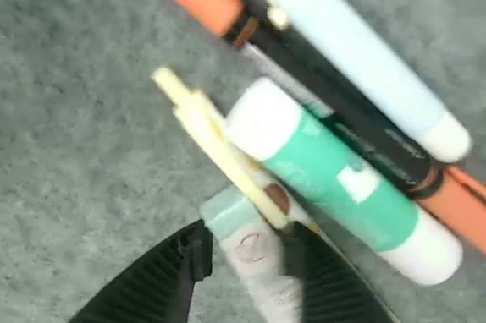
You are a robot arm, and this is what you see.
The width of the stationery is 1.7 cm.
Between the stationery and the eraser, the one more in the foreground is the stationery.
Judging from the image, the stationery is about 7.7 cm long.
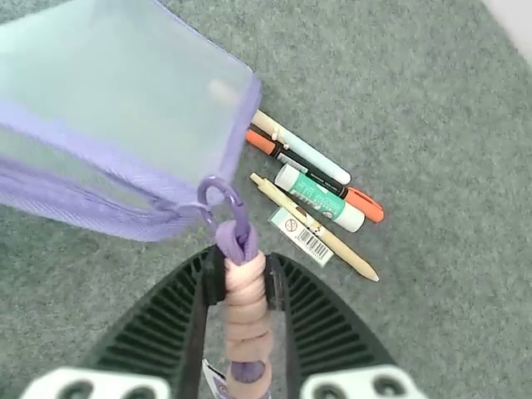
The width of the glue stick is 1.9 cm.
Judging from the image, the glue stick is about 8.4 cm long.
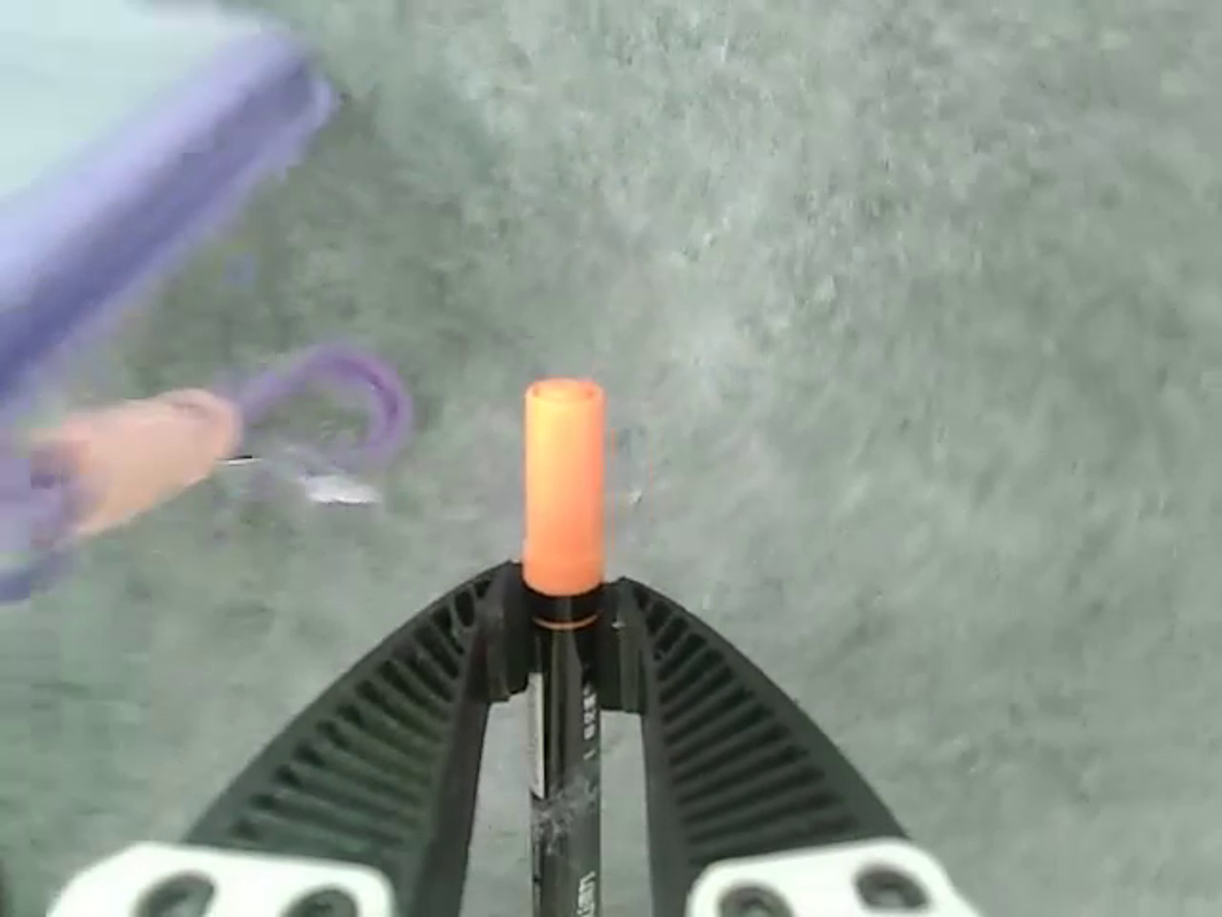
The width of the orange-capped pen is 1.2 cm.
Judging from the image, the orange-capped pen is about 3.2 cm long.
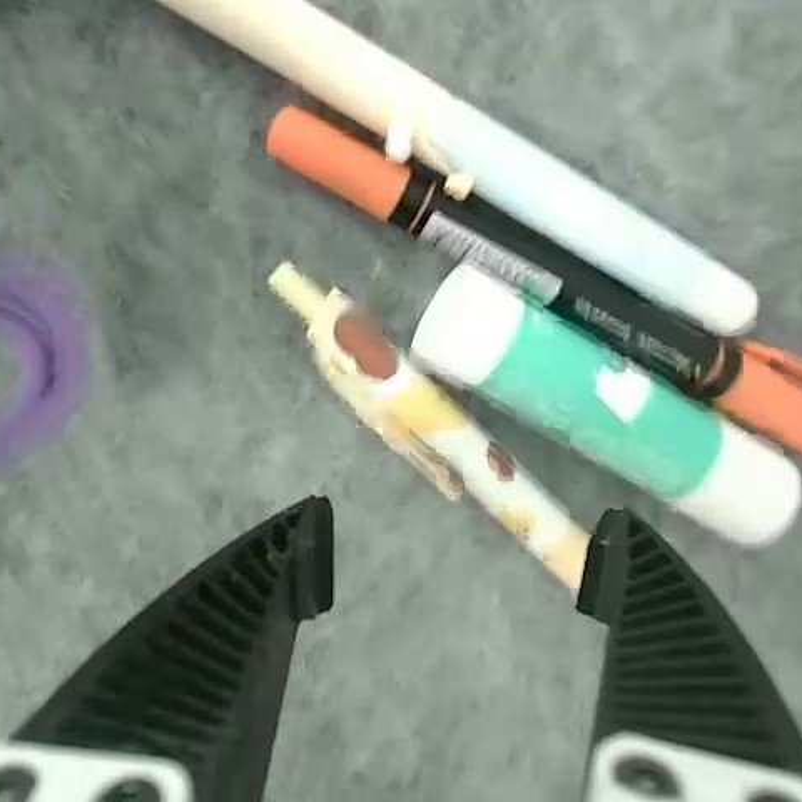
The width of the fat round teal-and-white tube is 2.0 cm.
Judging from the image, the fat round teal-and-white tube is about 8.5 cm long.
